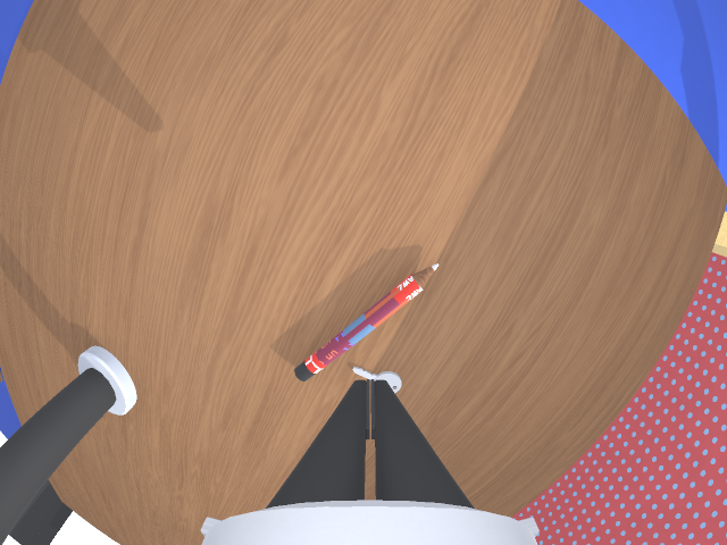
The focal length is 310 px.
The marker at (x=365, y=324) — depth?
0.222 m
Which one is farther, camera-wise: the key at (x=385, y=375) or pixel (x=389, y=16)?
the key at (x=385, y=375)
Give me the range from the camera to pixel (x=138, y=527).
0.430 m
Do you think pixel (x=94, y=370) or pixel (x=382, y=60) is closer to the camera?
pixel (x=382, y=60)
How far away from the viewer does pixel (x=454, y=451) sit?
0.279 m
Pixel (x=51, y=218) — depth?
0.217 m
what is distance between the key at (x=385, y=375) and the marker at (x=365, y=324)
0.057 m
